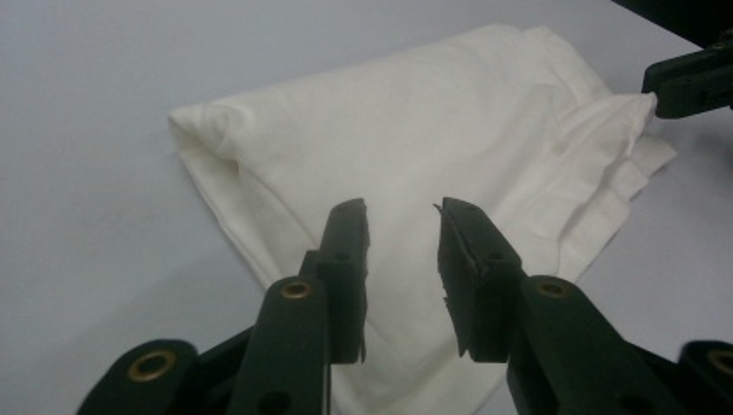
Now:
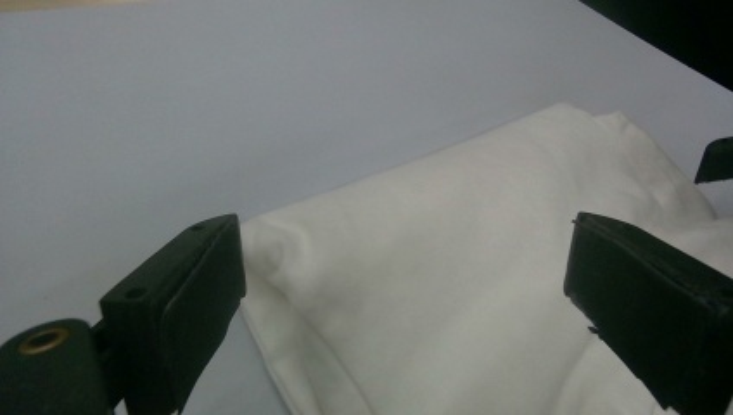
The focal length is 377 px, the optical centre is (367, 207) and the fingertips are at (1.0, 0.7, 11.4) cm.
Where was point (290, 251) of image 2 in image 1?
[235, 119]
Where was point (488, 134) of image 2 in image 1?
[424, 42]
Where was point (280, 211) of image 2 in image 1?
[226, 96]
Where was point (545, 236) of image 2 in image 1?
[472, 115]
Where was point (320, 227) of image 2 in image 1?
[263, 102]
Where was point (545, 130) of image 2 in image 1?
[476, 38]
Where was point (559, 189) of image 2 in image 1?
[485, 80]
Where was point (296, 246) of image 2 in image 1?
[241, 117]
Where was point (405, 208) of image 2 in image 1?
[342, 90]
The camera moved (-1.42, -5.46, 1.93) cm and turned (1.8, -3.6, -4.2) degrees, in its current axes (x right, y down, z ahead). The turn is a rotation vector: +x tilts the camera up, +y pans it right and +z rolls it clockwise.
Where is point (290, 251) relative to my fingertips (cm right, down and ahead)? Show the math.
In image 1: (235, 119)
Lens distortion: small
Corrected for the turn = (235, 119) rotated by (-1.8, 3.6, 4.2) degrees = (268, 125)
Disparity in y = 125 - 251 = -126 px
Pixels from centre = 125 - 207 = -82 px
Depth = (focal length · move down - pixels from centre · move ahead) / disparity = (377 · (-5.46) - (-82) · 1.93) / (-126) = (-2058.42 - (-158.26)) / (-126) = -1900.16 / (-126) = 15.1 cm
Right of the camera = (x - centre x) · depth / focal length = (290 - 367) · 15.1 / 377 = -3.1 cm
Down from the camera = (y - centre y) · depth / focal length = (251 - 207) · 15.1 / 377 = 1.8 cm
Offset = (right, down, depth) - fingertips = (-3.1, 1.8, 15.1) - (1.0, 0.7, 11.4) = (-4.1, 1.1, 3.7) cm
Between the fingers? no
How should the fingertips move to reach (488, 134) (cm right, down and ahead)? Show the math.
In image 1: (424, 42)
Lens distortion: small
Corrected for the turn = (424, 42) rotated by (-1.8, 3.6, 4.2) degrees = (459, 59)
Disparity in y = 59 - 134 = -75 px
Pixels from centre = 59 - 207 = -148 px
Depth = (focal length · move down - pixels from centre · move ahead) / disparity = (377 · (-5.46) - (-148) · 1.93) / (-75) = (-2058.42 - (-285.64)) / (-75) = -1772.78 / (-75) = 23.6 cm
Right of the camera = (x - centre x) · depth / focal length = (488 - 367) · 23.6 / 377 = 7.6 cm
Down from the camera = (y - centre y) · depth / focal length = (134 - 207) · 23.6 / 377 = -4.6 cm
Offset = (right, down, depth) - fingertips = (7.6, -4.6, 23.6) - (1.0, 0.7, 11.4) = (6.6, -5.3, 12.2) cm
Between the fingers? no
